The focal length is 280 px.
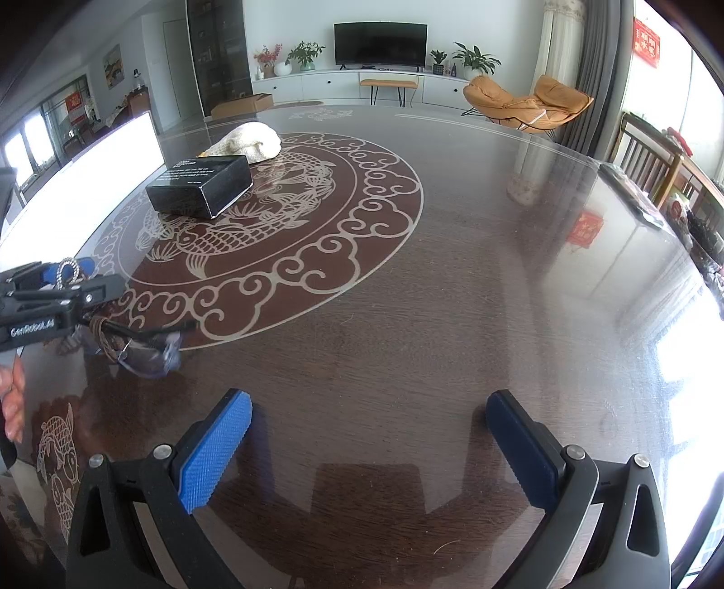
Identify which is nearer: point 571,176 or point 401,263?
point 401,263

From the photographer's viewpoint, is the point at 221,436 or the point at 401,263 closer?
the point at 221,436

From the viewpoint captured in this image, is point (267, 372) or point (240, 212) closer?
point (267, 372)

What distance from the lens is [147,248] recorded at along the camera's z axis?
0.185 m

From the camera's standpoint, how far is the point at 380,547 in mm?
79

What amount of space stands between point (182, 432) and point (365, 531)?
0.308ft

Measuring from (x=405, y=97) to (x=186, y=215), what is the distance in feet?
8.734

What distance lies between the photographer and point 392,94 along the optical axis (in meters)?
2.000

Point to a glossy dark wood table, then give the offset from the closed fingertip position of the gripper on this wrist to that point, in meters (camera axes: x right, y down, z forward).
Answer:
(453, 281), offset (0.049, -0.054, 0.027)

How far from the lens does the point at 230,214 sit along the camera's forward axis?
0.203 metres

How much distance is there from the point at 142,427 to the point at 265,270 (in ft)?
0.391

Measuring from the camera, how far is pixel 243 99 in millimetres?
1968

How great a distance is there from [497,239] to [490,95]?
6.784ft

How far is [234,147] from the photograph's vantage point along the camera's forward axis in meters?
0.231

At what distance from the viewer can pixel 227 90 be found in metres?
2.158

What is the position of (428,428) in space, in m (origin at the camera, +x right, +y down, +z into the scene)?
(0.026, 0.049, 0.108)

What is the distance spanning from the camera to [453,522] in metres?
0.084

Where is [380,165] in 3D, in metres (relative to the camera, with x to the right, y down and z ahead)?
(0.013, -0.142, 0.246)
